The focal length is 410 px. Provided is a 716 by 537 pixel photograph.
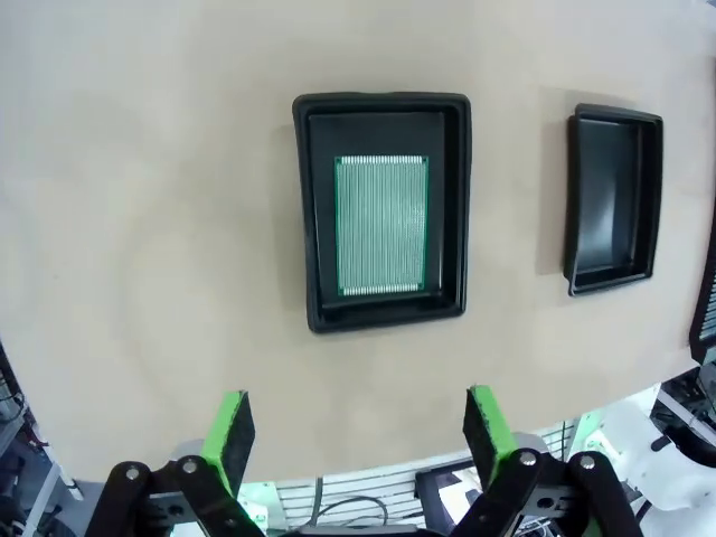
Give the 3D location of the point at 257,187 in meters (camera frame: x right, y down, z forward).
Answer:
(-0.082, -0.070, 0.316)

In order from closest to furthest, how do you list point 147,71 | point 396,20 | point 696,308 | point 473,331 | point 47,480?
point 147,71, point 396,20, point 473,331, point 696,308, point 47,480

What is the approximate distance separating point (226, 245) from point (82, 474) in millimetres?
375

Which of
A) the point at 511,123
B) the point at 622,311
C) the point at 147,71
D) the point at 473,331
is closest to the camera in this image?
the point at 147,71

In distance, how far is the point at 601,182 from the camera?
0.37 meters

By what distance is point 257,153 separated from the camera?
0.31 metres

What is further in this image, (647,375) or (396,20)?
(647,375)

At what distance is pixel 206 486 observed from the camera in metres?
0.10

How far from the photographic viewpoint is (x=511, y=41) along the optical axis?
0.31 metres

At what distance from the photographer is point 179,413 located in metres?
0.37

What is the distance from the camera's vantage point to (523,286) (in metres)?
0.39

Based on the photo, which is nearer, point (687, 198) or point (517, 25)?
point (517, 25)

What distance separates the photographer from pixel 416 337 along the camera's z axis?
0.39m

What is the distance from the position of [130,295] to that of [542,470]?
34.6 centimetres

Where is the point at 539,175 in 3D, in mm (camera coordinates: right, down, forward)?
(175, -95, 353)

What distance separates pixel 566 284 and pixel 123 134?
17.98 inches

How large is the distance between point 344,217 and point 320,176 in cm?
4.0

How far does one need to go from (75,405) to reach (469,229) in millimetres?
445

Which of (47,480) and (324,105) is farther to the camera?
(47,480)

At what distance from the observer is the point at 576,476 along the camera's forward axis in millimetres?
95

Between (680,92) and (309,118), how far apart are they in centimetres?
45.8

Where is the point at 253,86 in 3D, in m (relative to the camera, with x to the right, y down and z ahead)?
(-0.083, -0.148, 0.289)

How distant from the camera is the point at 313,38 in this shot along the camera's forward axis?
0.930ft
